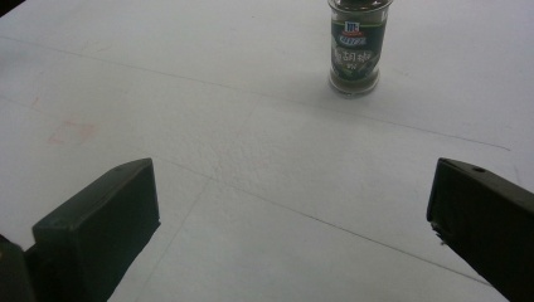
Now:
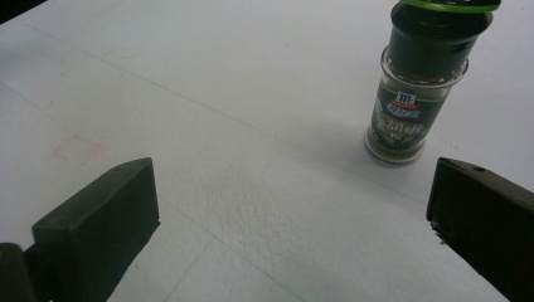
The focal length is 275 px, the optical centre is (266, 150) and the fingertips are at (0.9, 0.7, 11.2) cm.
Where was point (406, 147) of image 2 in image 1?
[363, 76]
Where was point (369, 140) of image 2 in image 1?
[332, 78]
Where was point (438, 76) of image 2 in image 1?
[374, 0]
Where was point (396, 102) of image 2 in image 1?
[345, 32]
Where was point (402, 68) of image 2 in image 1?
[345, 0]
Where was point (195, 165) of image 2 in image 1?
[184, 126]
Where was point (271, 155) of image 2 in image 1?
[250, 106]
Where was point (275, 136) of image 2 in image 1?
[252, 91]
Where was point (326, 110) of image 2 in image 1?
[294, 63]
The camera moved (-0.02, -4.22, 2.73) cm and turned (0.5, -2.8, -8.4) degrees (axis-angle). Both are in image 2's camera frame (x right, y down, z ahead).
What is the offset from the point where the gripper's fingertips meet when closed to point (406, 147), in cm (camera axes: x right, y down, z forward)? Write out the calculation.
In image 1: (363, 76)
Lens distortion: small
With the camera's turn undone = (363, 76) rotated by (-0.5, 2.8, 8.4) degrees = (388, 93)
Shift in y = 93 - 147 = -54 px
Pixels from centre = 93 - 150 = -57 px
Depth = (focal length * move down - pixels from centre * move ahead) / shift = (275 * (-4.22) - (-57) * 2.73) / (-54) = (-1160.5 - (-155.61)) / (-54) = -1004.89 / (-54) = 18.6 cm
Right of the camera = (x - centre x) * depth / focal length = (406 - 266) * 18.6 / 275 = 9.5 cm
Down from the camera = (y - centre y) * depth / focal length = (147 - 150) * 18.6 / 275 = -0.2 cm
Offset = (right, down, depth) - fingertips = (9.5, -0.2, 18.6) - (0.9, 0.7, 11.2) = (8.6, -0.9, 7.4) cm
Between the fingers? no
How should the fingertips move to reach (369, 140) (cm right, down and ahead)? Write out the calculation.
In image 1: (332, 78)
Lens distortion: small
With the camera's turn undone = (332, 78) rotated by (-0.5, 2.8, 8.4) degrees = (356, 91)
Shift in y = 91 - 140 = -49 px
Pixels from centre = 91 - 150 = -59 px
Depth = (focal length * move down - pixels from centre * move ahead) / shift = (275 * (-4.22) - (-59) * 2.73) / (-49) = (-1160.5 - (-161.07)) / (-49) = -999.43 / (-49) = 20.4 cm
Right of the camera = (x - centre x) * depth / focal length = (369 - 266) * 20.4 / 275 = 7.6 cm
Down from the camera = (y - centre y) * depth / focal length = (140 - 150) * 20.4 / 275 = -0.7 cm
Offset = (right, down, depth) - fingertips = (7.6, -0.7, 20.4) - (0.9, 0.7, 11.2) = (6.7, -1.4, 9.2) cm
Between the fingers? no
